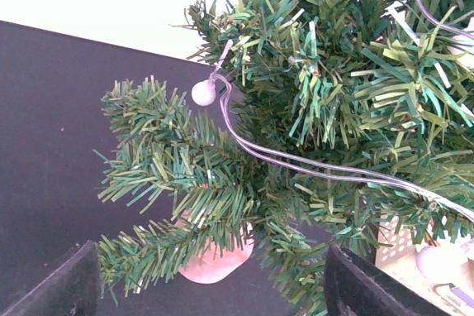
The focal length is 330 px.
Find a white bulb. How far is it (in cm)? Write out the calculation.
Location: (203, 92)
Endpoints: (203, 81), (203, 106)
Size in the image = 106 - 81 = 25 px
Real size ≈ 1.5 cm
Depth = focal length × real size / size in the image = 330 × 1.5 / 25 = 19.8 cm
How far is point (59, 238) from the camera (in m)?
0.314
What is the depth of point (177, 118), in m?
0.210
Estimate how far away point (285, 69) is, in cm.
12.6
